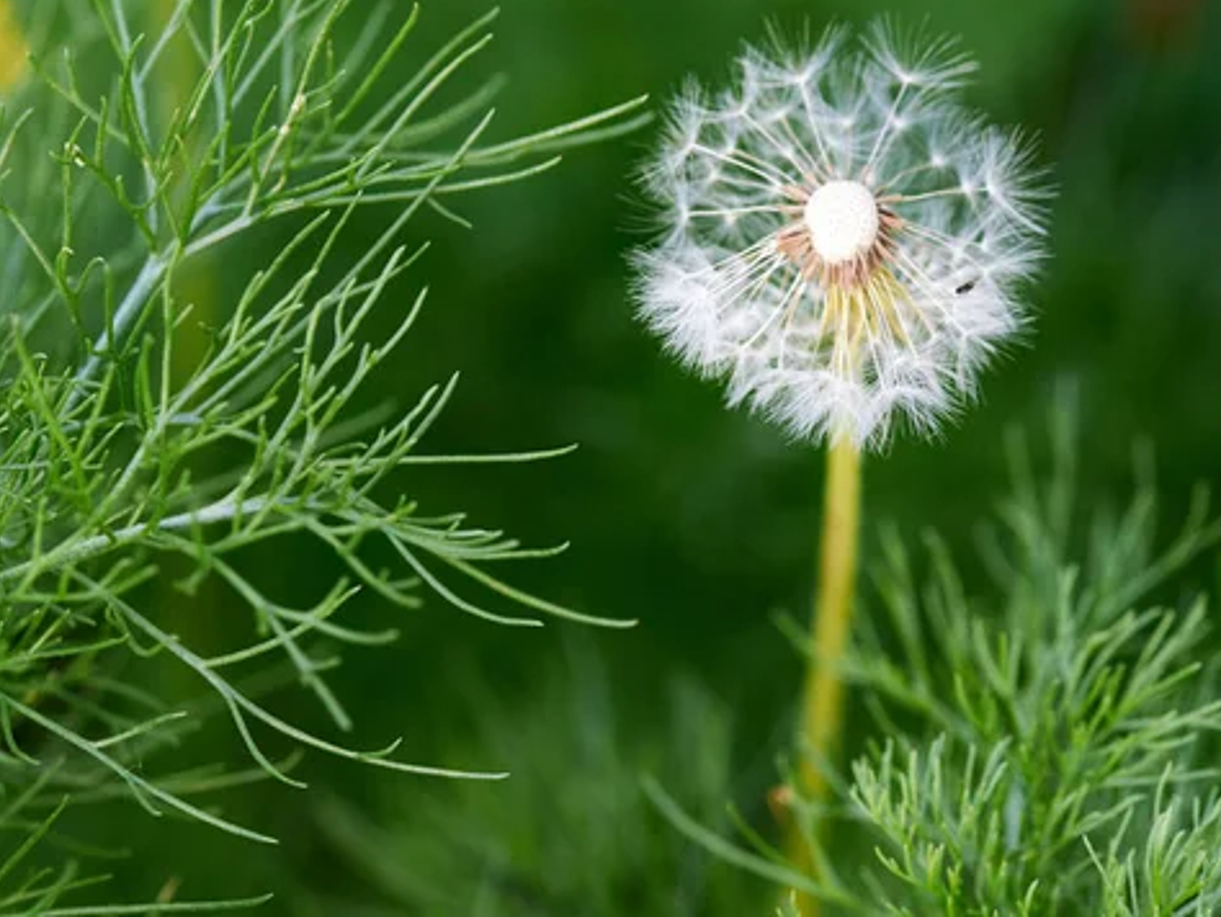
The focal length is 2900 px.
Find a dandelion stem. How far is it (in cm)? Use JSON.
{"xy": [830, 640], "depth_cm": 30.1}
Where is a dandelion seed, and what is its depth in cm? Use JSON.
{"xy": [843, 238], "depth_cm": 26.8}
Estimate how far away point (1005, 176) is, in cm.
29.3
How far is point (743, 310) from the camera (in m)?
0.285
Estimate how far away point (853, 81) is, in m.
0.300
